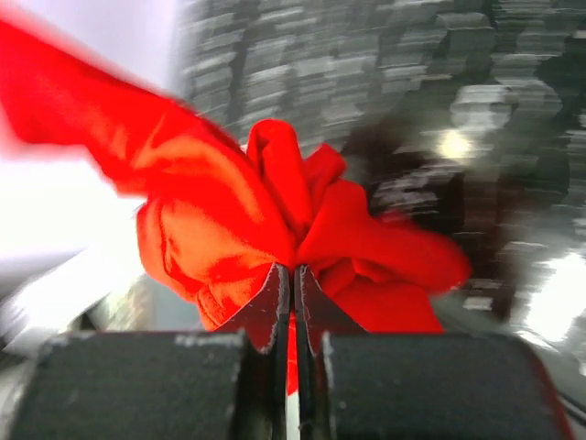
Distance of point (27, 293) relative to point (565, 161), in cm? 59.4
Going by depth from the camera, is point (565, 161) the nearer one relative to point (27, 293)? yes
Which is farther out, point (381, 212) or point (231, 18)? point (231, 18)
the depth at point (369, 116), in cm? 40.3
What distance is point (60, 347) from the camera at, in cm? 3.4
